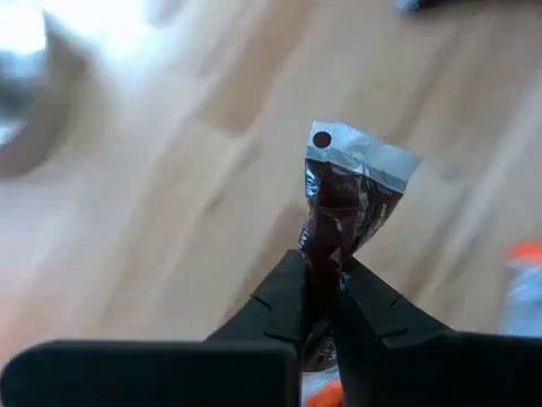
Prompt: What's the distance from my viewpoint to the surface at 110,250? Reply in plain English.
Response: From the viewpoint of this photo, the surface at 110,250 is 24.2 centimeters away.

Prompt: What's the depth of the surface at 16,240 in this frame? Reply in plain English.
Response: The distance from the camera to the surface at 16,240 is 26.4 centimeters.

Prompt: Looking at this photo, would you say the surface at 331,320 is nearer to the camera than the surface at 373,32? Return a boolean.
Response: True

